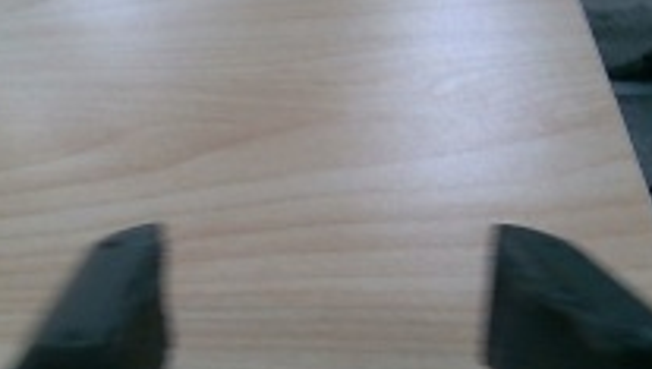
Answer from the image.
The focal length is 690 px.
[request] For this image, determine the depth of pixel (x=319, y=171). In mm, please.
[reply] The depth is 194 mm.
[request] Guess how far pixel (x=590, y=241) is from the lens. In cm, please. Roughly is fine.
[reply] About 17 cm.
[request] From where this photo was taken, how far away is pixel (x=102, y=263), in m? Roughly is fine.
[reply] I'd say 0.09 m.
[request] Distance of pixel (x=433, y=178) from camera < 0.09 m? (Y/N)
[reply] N
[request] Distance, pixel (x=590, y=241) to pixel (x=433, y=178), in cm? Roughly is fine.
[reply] They're about 4 cm apart.
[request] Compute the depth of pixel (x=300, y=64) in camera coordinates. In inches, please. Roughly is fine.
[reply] Roughly 9 in from the viewpoint.
